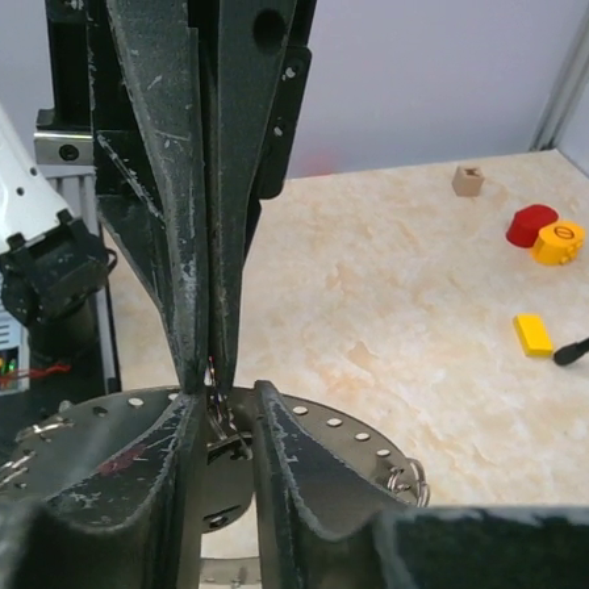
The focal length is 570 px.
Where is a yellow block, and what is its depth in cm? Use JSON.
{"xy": [534, 338], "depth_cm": 59.6}
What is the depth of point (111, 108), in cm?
15.0
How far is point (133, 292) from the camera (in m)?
0.641
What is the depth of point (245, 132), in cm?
12.4
